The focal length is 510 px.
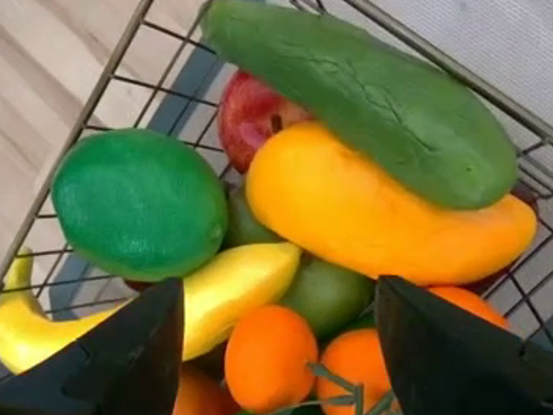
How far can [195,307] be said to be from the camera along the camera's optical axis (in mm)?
215

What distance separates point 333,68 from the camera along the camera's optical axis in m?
0.188

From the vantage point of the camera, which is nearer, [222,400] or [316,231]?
[316,231]

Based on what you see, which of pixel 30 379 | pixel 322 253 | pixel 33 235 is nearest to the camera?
pixel 30 379

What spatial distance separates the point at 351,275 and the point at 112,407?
17.7 cm

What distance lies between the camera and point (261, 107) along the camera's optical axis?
25.4 cm

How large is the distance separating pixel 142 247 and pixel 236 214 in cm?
5.1

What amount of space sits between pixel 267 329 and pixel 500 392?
146 mm

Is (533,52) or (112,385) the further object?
(533,52)

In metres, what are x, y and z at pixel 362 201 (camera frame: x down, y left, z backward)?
(-0.002, -0.032, -0.196)

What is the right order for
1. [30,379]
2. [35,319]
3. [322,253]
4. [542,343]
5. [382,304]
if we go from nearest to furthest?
[30,379], [382,304], [322,253], [35,319], [542,343]

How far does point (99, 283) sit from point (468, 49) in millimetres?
307

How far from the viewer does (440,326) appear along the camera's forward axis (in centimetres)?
8.2

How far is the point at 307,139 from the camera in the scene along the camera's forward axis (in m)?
0.208

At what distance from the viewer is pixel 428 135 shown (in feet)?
0.538

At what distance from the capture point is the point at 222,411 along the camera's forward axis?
0.257m

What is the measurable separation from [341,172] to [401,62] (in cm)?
4.5

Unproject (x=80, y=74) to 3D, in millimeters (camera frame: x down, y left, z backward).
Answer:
(-102, 151, -379)

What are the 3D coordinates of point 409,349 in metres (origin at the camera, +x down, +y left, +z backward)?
(0.025, -0.023, -0.092)

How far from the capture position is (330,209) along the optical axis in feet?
0.662

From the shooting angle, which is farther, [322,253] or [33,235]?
[33,235]

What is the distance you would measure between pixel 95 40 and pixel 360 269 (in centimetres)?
28.0

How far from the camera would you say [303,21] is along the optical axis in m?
0.204
